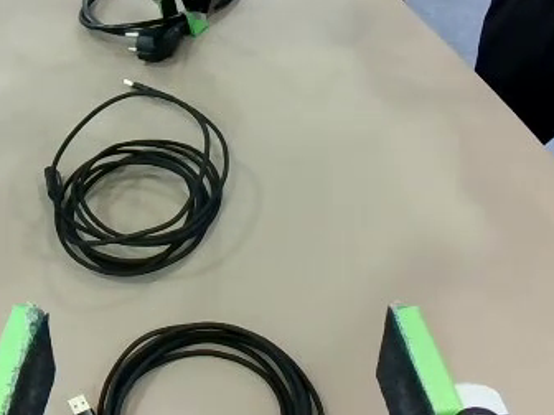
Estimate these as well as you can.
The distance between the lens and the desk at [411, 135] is 21.9 inches.
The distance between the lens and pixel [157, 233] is 19.6 inches.
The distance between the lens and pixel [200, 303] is 18.2 inches.
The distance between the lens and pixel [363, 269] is 18.9 inches.
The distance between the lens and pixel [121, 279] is 18.6 inches.
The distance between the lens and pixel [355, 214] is 20.0 inches.
